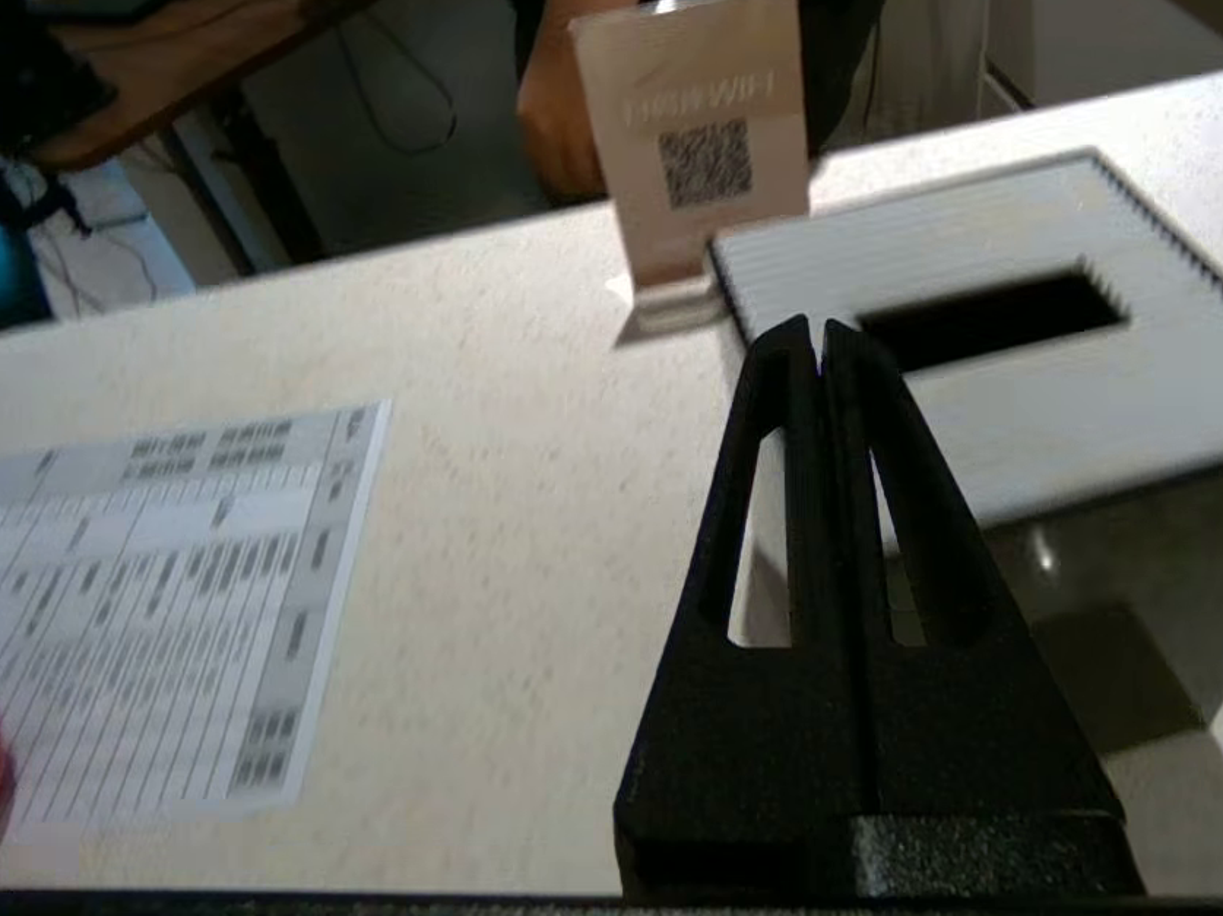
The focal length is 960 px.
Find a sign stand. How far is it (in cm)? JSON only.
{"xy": [693, 127], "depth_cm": 46.0}
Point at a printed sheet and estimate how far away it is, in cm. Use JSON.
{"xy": [76, 595], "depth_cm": 41.2}
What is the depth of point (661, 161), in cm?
46.7
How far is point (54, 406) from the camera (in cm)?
50.6
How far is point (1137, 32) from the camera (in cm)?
105.0
